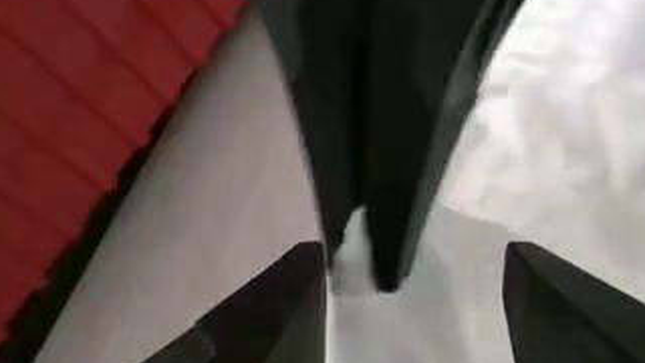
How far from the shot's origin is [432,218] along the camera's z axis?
0.905 ft

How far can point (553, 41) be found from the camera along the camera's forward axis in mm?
297

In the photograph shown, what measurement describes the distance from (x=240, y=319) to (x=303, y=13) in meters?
0.05

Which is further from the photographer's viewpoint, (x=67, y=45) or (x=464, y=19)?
(x=67, y=45)

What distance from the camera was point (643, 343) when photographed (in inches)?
2.70

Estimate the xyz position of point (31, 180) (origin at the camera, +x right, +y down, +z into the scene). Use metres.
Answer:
(-0.153, -0.001, 0.350)

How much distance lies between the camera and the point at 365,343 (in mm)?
258

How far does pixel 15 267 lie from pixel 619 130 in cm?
30.7

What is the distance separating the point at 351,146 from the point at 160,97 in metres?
0.31

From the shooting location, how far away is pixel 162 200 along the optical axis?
39.0 centimetres

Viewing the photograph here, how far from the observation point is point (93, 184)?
38.0cm

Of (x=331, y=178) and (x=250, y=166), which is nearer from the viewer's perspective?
(x=331, y=178)

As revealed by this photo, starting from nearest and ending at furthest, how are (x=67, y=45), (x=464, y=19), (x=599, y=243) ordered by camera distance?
(x=464, y=19)
(x=599, y=243)
(x=67, y=45)

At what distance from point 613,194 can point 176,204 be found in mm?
239

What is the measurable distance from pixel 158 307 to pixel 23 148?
107 mm

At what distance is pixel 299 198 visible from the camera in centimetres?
32.9

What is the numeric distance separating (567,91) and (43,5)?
25.2 cm

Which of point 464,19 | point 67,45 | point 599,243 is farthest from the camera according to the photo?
point 67,45

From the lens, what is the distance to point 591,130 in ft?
0.85

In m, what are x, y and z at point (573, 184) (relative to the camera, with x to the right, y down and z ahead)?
(0.098, 0.001, 0.249)

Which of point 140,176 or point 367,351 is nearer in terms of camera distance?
point 367,351

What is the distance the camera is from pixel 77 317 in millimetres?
367

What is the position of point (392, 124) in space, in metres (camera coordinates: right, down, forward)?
(0.011, -0.009, 0.104)
